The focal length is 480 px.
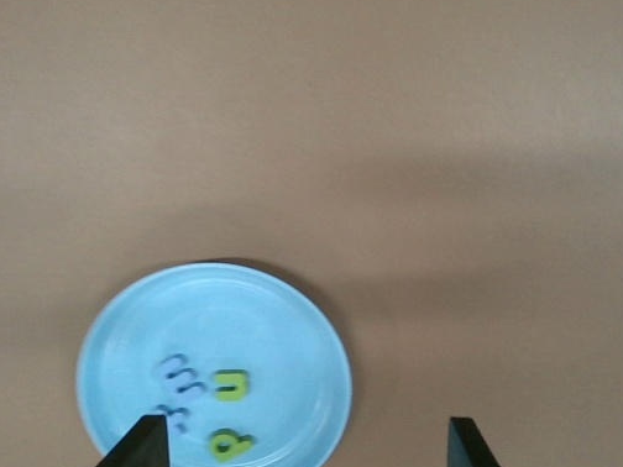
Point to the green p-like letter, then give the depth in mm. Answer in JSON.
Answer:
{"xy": [229, 444], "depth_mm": 382}

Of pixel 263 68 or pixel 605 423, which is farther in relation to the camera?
pixel 605 423

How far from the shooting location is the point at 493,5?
338mm

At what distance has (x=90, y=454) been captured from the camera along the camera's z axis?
0.387 meters

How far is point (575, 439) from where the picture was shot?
0.391 metres

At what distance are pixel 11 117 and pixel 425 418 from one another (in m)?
0.384

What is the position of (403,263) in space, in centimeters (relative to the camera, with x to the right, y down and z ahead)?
(7.1, 2.3, 36.5)

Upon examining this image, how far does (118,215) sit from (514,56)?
1.013 feet

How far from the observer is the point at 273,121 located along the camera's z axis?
0.348 metres

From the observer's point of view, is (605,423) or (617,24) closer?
(617,24)

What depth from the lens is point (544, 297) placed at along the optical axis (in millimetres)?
370

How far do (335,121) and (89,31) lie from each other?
0.578 ft

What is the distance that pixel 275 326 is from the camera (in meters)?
0.366

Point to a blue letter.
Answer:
[172,418]

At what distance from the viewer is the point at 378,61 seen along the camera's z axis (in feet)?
1.125

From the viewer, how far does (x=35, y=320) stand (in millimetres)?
369

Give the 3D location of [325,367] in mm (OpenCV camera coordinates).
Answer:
(11, 104, 366)

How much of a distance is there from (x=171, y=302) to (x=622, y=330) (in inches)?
14.26

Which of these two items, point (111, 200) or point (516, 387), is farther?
point (516, 387)
